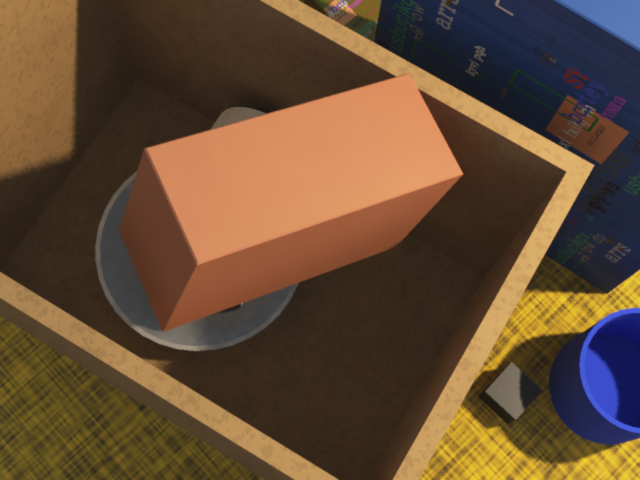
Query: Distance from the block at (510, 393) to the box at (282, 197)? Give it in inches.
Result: 10.7 inches
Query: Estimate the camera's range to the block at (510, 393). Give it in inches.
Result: 26.2 inches
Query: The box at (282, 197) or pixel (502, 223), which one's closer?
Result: The box at (282, 197)
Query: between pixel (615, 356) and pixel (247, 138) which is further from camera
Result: Pixel (615, 356)
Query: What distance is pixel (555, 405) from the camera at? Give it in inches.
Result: 27.0 inches
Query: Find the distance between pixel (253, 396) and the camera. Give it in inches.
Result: 26.9 inches
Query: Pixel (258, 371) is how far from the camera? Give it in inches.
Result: 27.1 inches
